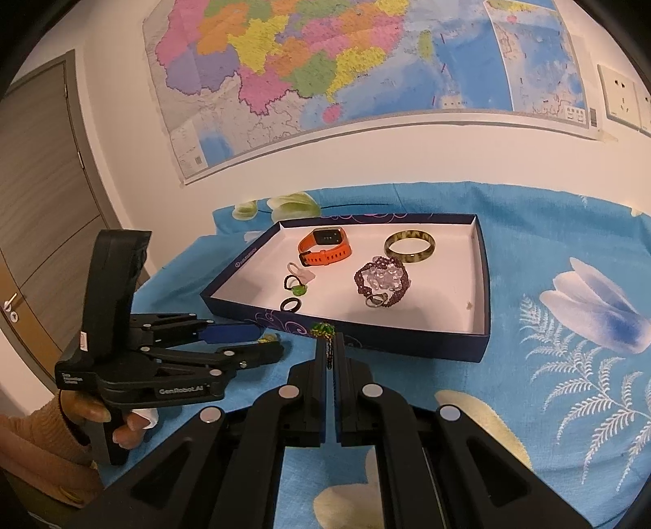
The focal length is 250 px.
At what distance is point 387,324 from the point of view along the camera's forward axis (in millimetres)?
207

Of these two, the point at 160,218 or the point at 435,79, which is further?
the point at 160,218

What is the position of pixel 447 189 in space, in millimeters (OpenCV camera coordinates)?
(176, -134, 317)

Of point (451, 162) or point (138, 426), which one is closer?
point (138, 426)

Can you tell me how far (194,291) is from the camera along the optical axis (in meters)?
0.346

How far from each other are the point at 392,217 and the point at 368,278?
110 mm

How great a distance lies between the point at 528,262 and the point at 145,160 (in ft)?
3.434

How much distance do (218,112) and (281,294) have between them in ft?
1.441

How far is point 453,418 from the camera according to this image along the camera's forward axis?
60 mm

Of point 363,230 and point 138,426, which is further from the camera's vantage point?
point 363,230

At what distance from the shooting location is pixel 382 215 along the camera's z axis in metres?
0.314

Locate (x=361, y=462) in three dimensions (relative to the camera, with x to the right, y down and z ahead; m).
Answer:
(0.021, 0.110, 0.123)

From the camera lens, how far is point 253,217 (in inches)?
20.51

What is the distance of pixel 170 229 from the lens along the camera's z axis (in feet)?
2.675

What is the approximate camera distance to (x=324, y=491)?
111 mm

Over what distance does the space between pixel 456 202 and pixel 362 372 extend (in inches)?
12.53

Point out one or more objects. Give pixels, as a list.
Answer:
- dark blue tray (482, 285)
- mottled bangle (410, 246)
- orange watch (325, 246)
- door (36, 204)
- green-stone ring (296, 286)
- purple bead bracelet (381, 281)

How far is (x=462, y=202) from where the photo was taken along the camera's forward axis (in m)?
0.309
